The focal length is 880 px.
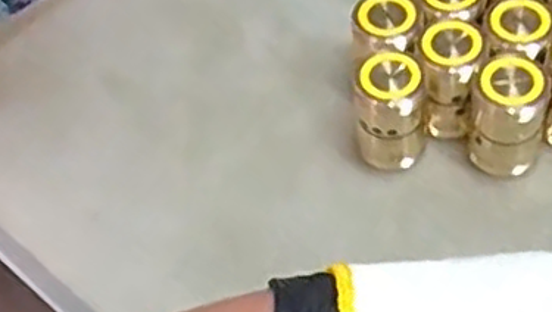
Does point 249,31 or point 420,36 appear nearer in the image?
point 420,36

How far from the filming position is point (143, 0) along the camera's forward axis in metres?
0.583

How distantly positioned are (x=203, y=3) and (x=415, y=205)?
0.659 feet

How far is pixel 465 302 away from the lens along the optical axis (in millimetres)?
325

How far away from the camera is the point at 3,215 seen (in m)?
0.534

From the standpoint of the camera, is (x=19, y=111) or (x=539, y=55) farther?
(x=19, y=111)

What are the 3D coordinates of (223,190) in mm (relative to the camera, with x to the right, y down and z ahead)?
(-30, 20, 500)

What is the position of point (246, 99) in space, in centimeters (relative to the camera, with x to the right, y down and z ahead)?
(-1.8, -3.4, 53.7)

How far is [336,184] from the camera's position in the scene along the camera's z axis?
49.6 centimetres

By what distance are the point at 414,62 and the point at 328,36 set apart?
11.2 centimetres

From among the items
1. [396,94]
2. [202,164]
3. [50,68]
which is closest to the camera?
[396,94]

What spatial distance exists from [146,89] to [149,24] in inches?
2.02

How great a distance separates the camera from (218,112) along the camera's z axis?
1.747 ft

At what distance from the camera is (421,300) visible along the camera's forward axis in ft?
1.056

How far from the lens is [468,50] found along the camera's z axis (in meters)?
0.464

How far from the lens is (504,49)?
46.3 cm

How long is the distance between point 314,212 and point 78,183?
140 millimetres

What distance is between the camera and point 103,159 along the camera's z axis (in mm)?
519

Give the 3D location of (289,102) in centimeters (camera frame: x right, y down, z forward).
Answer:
(0.8, -3.2, 53.3)

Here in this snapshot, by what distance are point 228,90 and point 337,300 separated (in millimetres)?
251

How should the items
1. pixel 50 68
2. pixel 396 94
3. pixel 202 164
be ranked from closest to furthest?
pixel 396 94, pixel 202 164, pixel 50 68

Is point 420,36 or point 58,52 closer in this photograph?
point 420,36

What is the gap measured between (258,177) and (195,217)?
4.4 centimetres
